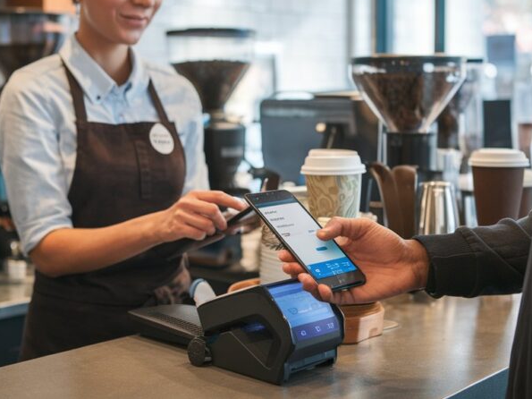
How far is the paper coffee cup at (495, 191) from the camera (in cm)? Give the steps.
Endpoints: (489, 148), (489, 225)
Real size ≈ 17.8 cm
Apparent size = 225 - 148 = 77 px
Focal length ≈ 890 px
Depth = focal length * real size / apparent size = 890 * 17.8 / 77 = 205.7 cm
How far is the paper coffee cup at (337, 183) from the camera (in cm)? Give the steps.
Endpoints: (333, 148), (333, 217)
Real size ≈ 13.2 cm
Apparent size = 217 - 148 = 69 px
Depth = focal length * real size / apparent size = 890 * 13.2 / 69 = 170.3 cm
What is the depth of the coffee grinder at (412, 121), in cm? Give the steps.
Endpoints: (423, 55), (423, 177)
Real size ≈ 31.3 cm
Apparent size = 177 - 55 = 122 px
Depth = focal length * real size / apparent size = 890 * 31.3 / 122 = 228.3 cm
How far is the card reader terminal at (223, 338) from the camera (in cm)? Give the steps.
Endpoints: (153, 339), (331, 304)
Real size ≈ 28.8 cm
Apparent size = sqrt((331 - 153)^2 + (339 - 304)^2) = 181 px
Depth = focal length * real size / apparent size = 890 * 28.8 / 181 = 141.6 cm
